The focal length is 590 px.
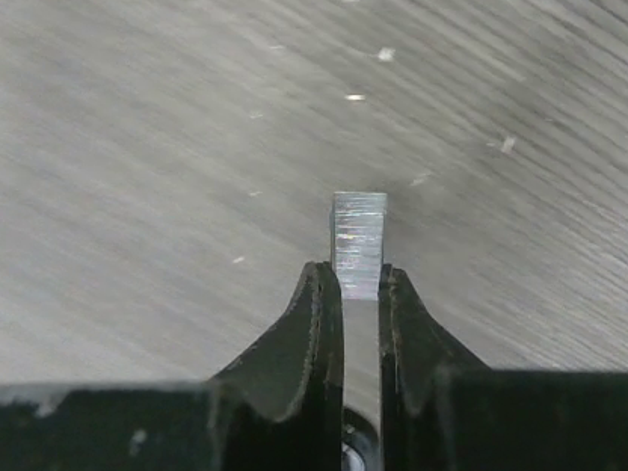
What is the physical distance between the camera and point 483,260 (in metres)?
0.153

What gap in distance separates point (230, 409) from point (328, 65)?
0.358 feet

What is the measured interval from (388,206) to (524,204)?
0.111 ft

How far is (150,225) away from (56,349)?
84 mm

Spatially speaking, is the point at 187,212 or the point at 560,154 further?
the point at 187,212

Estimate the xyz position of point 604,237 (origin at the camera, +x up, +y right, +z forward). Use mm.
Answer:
(-1, 71, 139)

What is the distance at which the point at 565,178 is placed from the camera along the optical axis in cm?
13.3

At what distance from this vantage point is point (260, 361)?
88mm

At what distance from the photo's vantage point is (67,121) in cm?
16.4

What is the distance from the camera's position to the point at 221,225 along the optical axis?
0.172 metres

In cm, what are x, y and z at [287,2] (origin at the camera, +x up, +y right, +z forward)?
(5.1, -0.6, 12.7)

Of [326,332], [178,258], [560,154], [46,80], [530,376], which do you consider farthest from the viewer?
[178,258]

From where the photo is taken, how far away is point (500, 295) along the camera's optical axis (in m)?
0.159

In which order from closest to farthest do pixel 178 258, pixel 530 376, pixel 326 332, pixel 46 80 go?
pixel 530 376, pixel 326 332, pixel 46 80, pixel 178 258

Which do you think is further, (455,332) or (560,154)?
(455,332)

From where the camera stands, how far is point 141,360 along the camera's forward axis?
0.222 m

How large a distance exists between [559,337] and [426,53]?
90mm

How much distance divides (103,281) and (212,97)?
8.4 centimetres

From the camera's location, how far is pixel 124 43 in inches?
5.70

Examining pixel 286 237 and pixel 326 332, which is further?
pixel 286 237

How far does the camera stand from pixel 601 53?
11.4 centimetres

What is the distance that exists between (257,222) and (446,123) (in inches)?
2.40

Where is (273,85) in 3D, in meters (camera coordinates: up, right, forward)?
(0.036, -0.009, 0.140)
